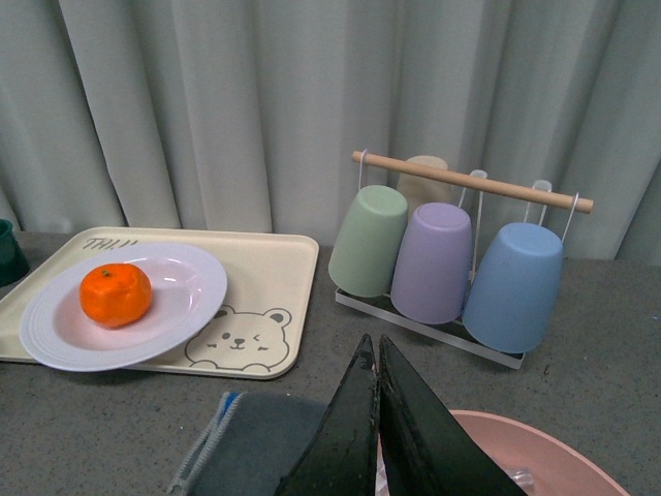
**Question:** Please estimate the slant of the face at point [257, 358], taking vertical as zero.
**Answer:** approximately 89°

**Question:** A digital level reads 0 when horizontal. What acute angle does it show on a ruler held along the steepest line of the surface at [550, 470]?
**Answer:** approximately 74°

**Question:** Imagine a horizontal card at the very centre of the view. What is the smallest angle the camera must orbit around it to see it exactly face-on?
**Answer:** approximately 58°

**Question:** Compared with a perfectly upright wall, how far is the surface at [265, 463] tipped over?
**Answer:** approximately 88°

